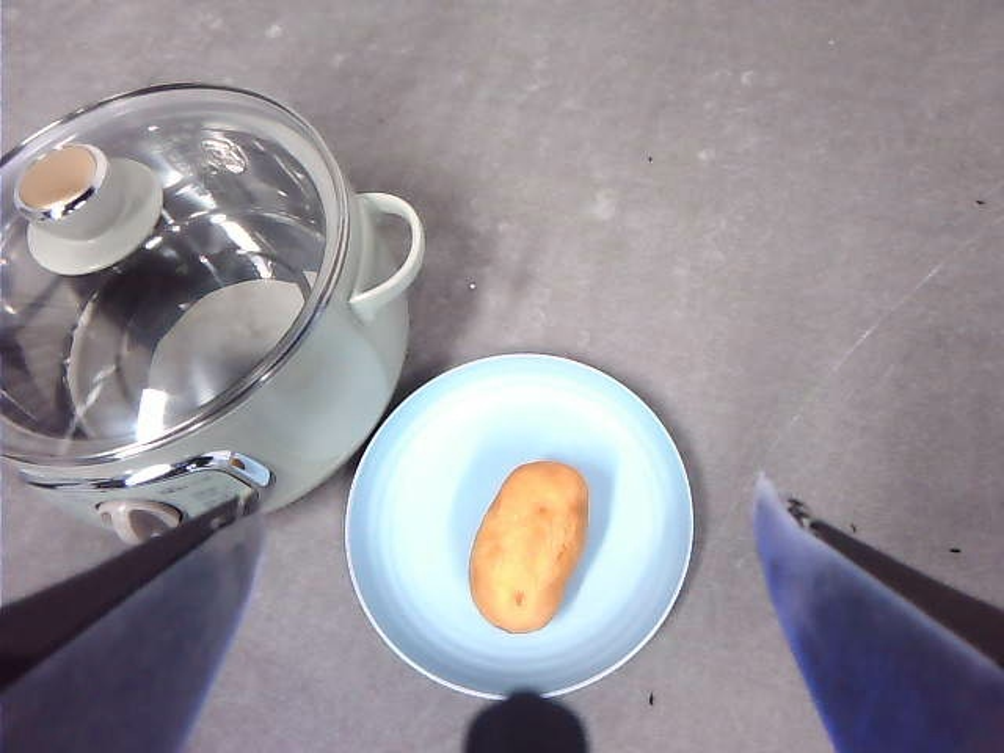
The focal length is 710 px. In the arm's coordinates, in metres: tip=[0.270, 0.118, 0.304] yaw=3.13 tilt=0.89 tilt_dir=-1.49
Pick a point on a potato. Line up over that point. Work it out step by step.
Potato: at (531, 534)
Where the gripper would land: (564, 686)
Gap right in the image ≈ -0.014 m
Gap up in the image ≈ 0.067 m
Image right, in the arm's axes = (cos(yaw), sin(yaw)) = (cos(3.13), sin(3.13)) = (-1.000, 0.012)
Image up, in the arm's axes = (-sin(yaw), cos(yaw)) = (-0.012, -1.000)
Move = gap right * image right + gap up * image up = -0.014 * (-1.000, 0.012) + 0.067 * (-0.012, -1.000) = (0.013, -0.067) m
Target = tip + move = (0.270, 0.118) + (0.013, -0.067) = (0.283, 0.051) m
Length of the move = sqrt(0.013^2 + (-0.067)^2) = 0.068 m
Lined up before the move (within 0.02 m)? 0.068 >= 0.02, so no
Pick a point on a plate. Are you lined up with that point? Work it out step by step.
Plate: at (496, 414)
Where the gripper would land: (564, 686)
Gap right in the image ≈ -0.040 m
Gap up in the image ≈ 0.159 m
Image right, in the arm's axes = (cos(yaw), sin(yaw)) = (cos(3.13), sin(3.13)) = (-1.000, 0.012)
Image up, in the arm's axes = (-sin(yaw), cos(yaw)) = (-0.012, -1.000)
Move = gap right * image right + gap up * image up = -0.040 * (-1.000, 0.012) + 0.159 * (-0.012, -1.000) = (0.038, -0.159) m
Target = tip + move = (0.270, 0.118) + (0.038, -0.159) = (0.308, -0.041) m
Length of the move = sqrt(0.038^2 + (-0.159)^2) = 0.163 m
Lined up (within 0.02 m)? 0.163 >= 0.02, so no
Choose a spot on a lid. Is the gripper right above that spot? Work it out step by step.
Lid: at (176, 215)
Where the gripper would land: (564, 686)
Gap right in the image ≈ -0.242 m
Gap up in the image ≈ 0.273 m
Image right, in the arm's axes = (cos(yaw), sin(yaw)) = (cos(3.13), sin(3.13)) = (-1.000, 0.012)
Image up, in the arm's axes = (-sin(yaw), cos(yaw)) = (-0.012, -1.000)
Move = gap right * image right + gap up * image up = -0.242 * (-1.000, 0.012) + 0.273 * (-0.012, -1.000) = (0.239, -0.276) m
Target = tip + move = (0.270, 0.118) + (0.239, -0.276) = (0.509, -0.158) m
Length of the move = sqrt(0.239^2 + (-0.276)^2) = 0.365 m
Lined up (within 0.02 m)? 0.365 >= 0.02, so no
